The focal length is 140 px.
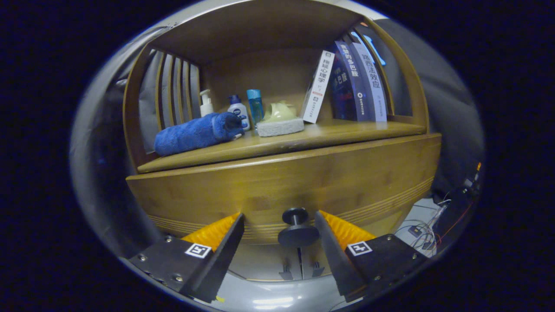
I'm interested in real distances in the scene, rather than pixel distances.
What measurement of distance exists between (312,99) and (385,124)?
0.585 ft

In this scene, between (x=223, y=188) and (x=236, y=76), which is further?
(x=236, y=76)

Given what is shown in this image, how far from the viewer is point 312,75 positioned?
0.414 metres

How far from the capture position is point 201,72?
37.5 centimetres

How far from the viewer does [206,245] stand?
0.248ft

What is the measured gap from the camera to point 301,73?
0.412 metres

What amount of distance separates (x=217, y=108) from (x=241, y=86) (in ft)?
0.406

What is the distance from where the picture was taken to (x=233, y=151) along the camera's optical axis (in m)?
0.148

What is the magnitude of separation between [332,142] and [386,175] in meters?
0.085

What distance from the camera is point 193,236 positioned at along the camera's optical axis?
8.3 cm

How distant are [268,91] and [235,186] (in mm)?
429

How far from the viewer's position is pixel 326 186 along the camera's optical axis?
13.7 centimetres

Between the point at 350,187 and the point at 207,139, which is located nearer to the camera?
the point at 350,187

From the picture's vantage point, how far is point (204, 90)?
0.337 meters

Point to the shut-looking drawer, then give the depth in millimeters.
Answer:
(282, 181), 134 millimeters

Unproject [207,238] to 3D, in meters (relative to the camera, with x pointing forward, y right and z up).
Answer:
(0.086, -0.058, -0.070)

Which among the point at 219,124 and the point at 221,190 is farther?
the point at 219,124

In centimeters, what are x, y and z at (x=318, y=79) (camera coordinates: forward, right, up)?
(27.7, 9.1, 22.6)
